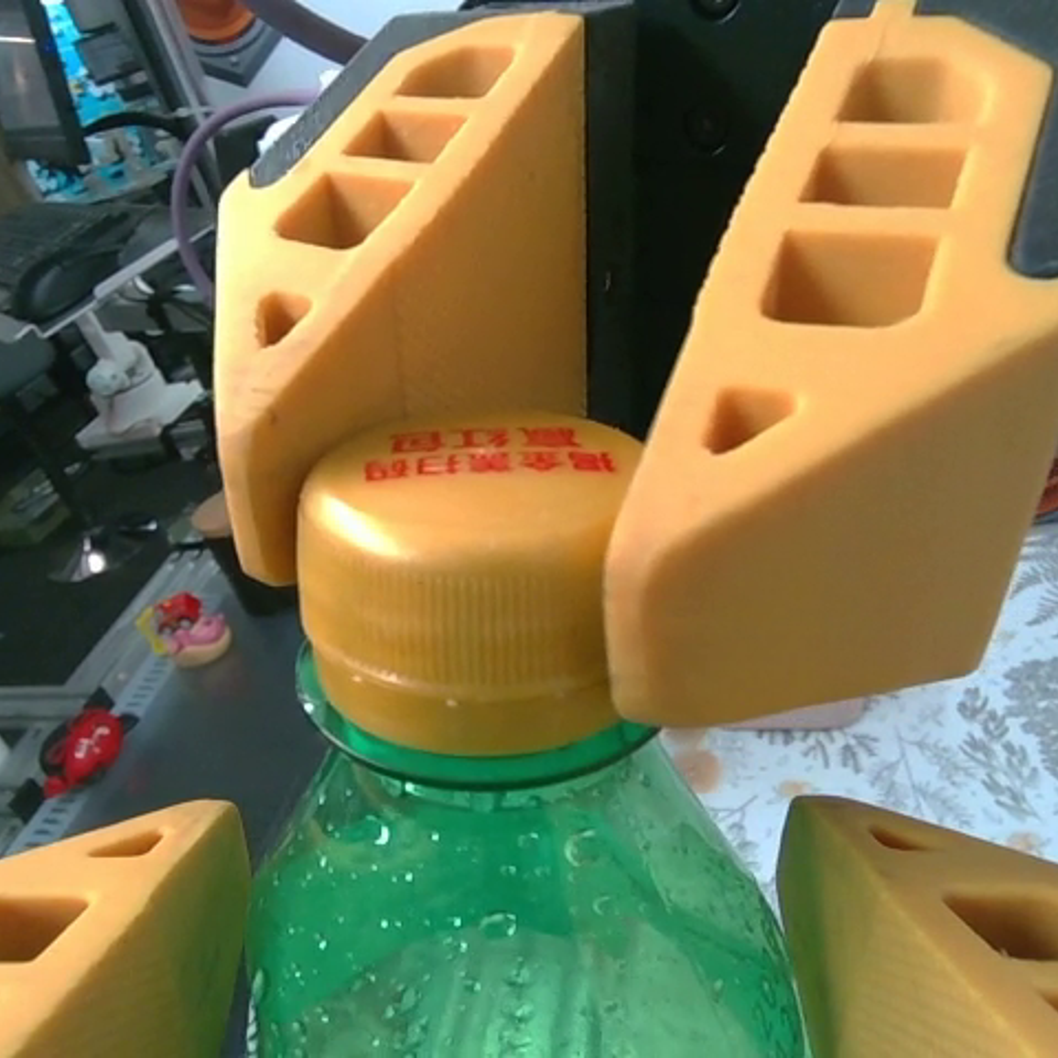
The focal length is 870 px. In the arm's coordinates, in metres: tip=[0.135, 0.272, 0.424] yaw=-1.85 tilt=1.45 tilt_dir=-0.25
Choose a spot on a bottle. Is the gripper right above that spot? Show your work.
Bottle: pixel (499, 880)
Going straight down, the gripper lands at: (514, 843)
Offset right in the picture ~ 0.003 m
Offset up in the picture ~ -0.017 m
Picture right, in the arm's axes = (cos(yaw), sin(yaw)) = (cos(-1.85), sin(-1.85)) = (-0.276, -0.961)
Picture up, in the arm's axes = (-sin(yaw), cos(yaw)) = (0.961, -0.276)
Move = offset right * picture right + offset up * picture up = 0.003 * (-0.276, -0.961) + (-0.017) * (0.961, -0.276) = (-0.017, 0.002) m
Goal = tip + move = (0.135, 0.272) + (-0.017, 0.002) = (0.118, 0.274) m
Distance to move = sqrt((-0.017)**2 + 0.002**2) = 0.017 m
Lined up (within 0.02 m)? 0.017 < 0.02, so yes
